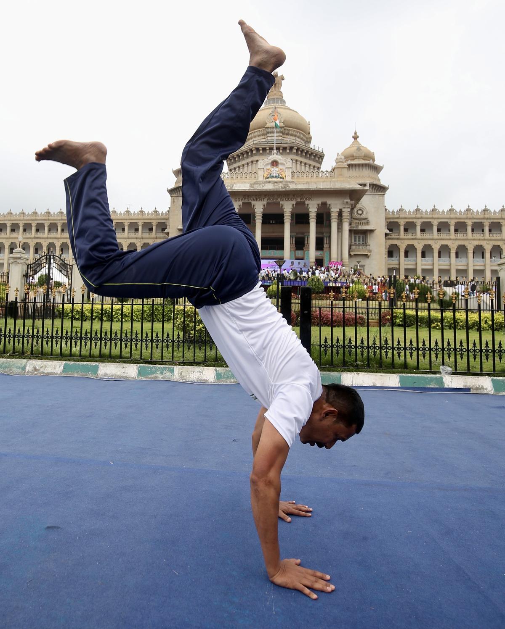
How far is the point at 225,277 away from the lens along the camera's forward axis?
145cm

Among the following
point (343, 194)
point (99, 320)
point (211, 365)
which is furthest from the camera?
point (343, 194)

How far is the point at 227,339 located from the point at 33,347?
5997 millimetres

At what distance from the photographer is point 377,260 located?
35625mm

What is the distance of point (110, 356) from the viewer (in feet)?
19.6

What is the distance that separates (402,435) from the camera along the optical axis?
9.93 ft

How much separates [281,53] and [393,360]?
458cm

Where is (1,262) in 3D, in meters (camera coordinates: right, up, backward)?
(-31.69, 6.60, -51.00)

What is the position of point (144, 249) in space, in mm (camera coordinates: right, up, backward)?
(-409, 245, -1522)

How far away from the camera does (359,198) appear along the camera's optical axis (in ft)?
102

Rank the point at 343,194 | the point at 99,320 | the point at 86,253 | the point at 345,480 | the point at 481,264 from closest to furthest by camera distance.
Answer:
the point at 86,253 → the point at 345,480 → the point at 99,320 → the point at 343,194 → the point at 481,264

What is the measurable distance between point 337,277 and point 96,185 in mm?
18922

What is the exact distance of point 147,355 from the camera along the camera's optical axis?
6398mm

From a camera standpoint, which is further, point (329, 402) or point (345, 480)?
point (345, 480)

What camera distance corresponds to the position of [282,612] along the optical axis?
1174 millimetres

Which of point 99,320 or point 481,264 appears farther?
point 481,264

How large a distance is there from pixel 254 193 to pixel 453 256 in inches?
979

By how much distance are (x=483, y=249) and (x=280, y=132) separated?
25253 mm

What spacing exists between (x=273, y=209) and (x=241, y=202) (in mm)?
3120

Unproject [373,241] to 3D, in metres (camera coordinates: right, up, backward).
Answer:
(10.80, 6.54, -36.00)

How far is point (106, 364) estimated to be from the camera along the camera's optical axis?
5.48 metres

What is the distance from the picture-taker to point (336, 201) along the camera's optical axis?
29.5 m

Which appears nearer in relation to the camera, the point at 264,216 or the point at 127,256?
the point at 127,256
